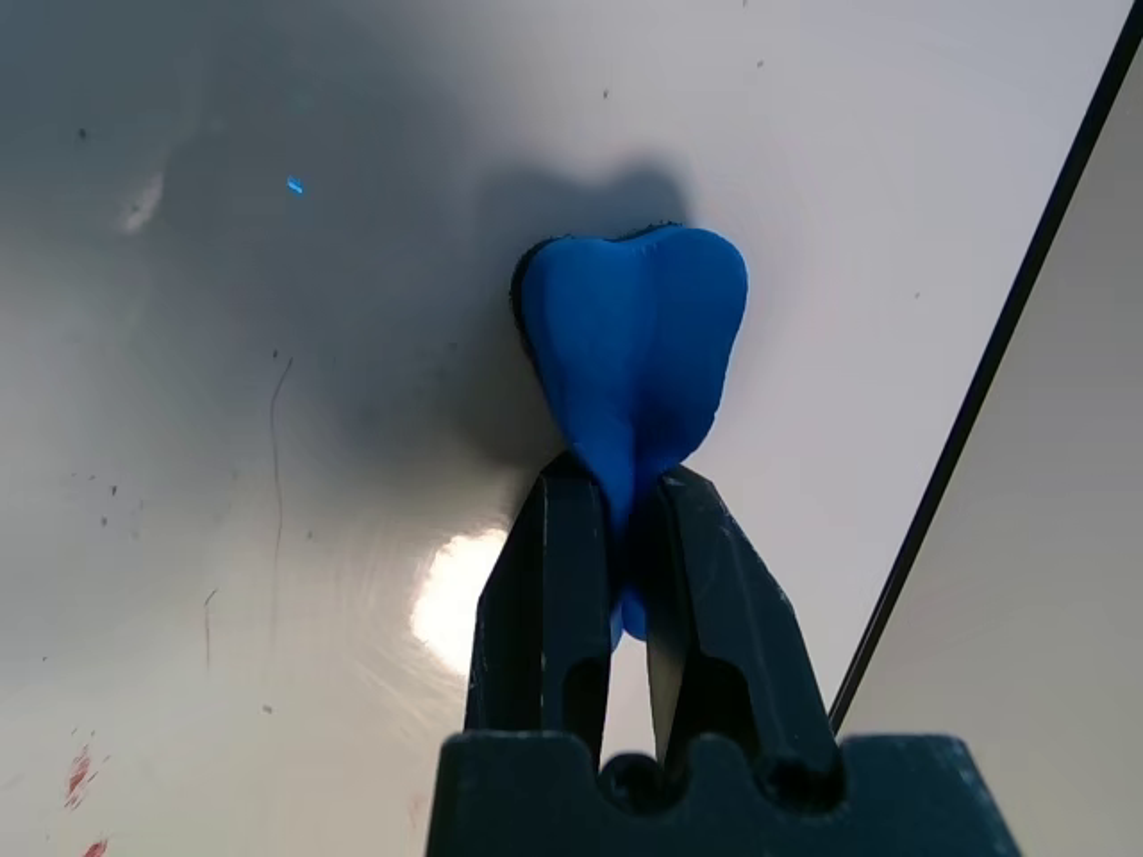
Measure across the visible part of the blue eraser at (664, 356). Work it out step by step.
Actual size ≈ 3.3 cm
Edge pixels: (547, 403), (738, 327)
Size in the image = √((738 − 547)² + (403 − 327)²) = 206 px
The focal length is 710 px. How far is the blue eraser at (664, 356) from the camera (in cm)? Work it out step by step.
Depth = focal length × actual size ÷ size in the image = 710 × 3.3 ÷ 206 = 11.4 cm
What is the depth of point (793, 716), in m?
0.075
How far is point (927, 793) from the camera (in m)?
0.062
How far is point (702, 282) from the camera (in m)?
0.111
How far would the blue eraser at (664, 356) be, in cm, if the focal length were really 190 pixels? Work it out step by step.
Depth = focal length × actual size ÷ size in the image = 190 × 3.3 ÷ 206 = 3.0 cm
